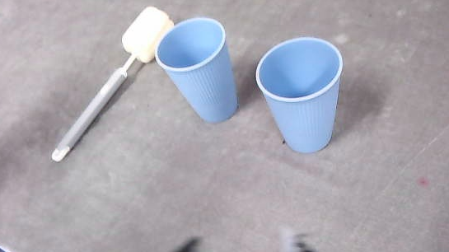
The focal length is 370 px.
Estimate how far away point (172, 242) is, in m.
0.416
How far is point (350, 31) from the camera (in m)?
0.514
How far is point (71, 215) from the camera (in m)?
0.469
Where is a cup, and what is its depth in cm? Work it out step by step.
Location: (299, 72)
Edge pixels: (287, 144), (304, 37)
Size in the image = sqrt((304 - 287)^2 + (144 - 37)^2) = 108 px
True size: about 11.6 cm
Depth = focal length * true size / size in the image = 370 * 11.6 / 108 = 39.7 cm
